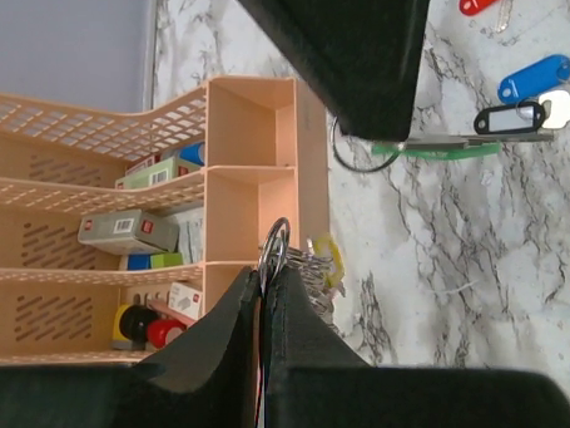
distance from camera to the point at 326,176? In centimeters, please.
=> 44.1
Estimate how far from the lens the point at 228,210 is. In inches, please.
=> 16.9
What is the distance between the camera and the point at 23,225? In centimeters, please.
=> 54.4
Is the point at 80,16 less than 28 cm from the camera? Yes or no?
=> No
